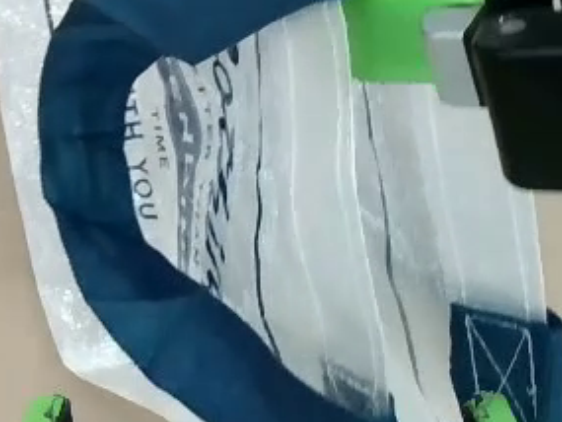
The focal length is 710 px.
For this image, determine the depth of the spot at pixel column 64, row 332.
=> Along the camera's viewing axis, the spot at pixel column 64, row 332 is 38.0 centimetres out.
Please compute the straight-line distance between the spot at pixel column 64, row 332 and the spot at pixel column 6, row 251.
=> Measured in 3D, the distance from the spot at pixel column 64, row 332 to the spot at pixel column 6, row 251 is 5.6 centimetres.
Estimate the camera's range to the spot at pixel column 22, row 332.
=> From the viewpoint of this photo, the spot at pixel column 22, row 332 is 37.0 centimetres away.
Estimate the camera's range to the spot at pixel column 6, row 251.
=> By my estimate, the spot at pixel column 6, row 251 is 36.3 centimetres from the camera.
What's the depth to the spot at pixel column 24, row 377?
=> Measured from the camera, the spot at pixel column 24, row 377 is 37.3 centimetres away.
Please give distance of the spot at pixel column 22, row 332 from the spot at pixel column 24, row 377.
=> The 3D distance between the spot at pixel column 22, row 332 and the spot at pixel column 24, row 377 comes to 2.6 centimetres.
